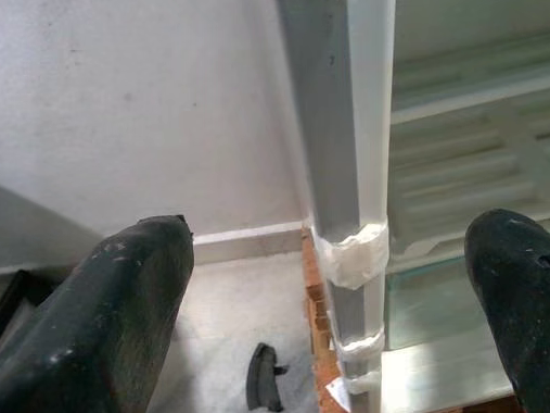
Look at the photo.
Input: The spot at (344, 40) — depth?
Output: 110 millimetres.
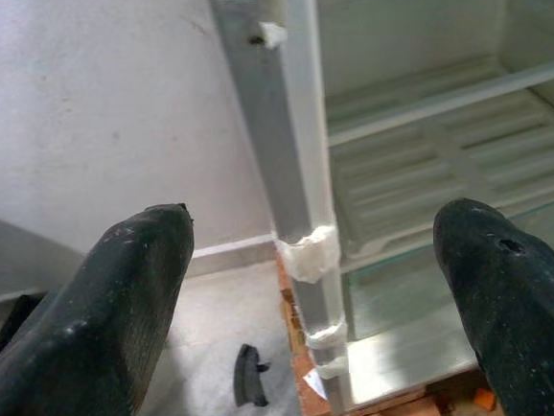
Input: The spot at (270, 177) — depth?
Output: 154 millimetres.
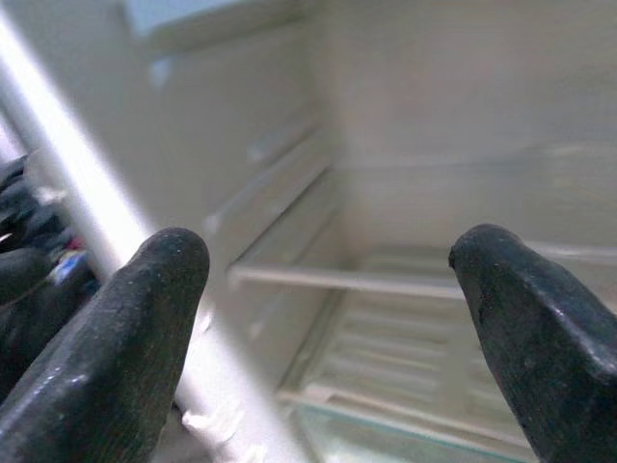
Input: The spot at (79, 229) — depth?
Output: 249 millimetres.
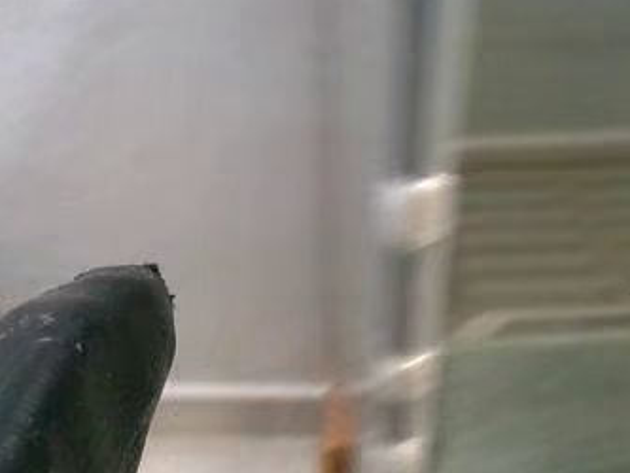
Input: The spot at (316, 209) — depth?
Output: 929 millimetres.
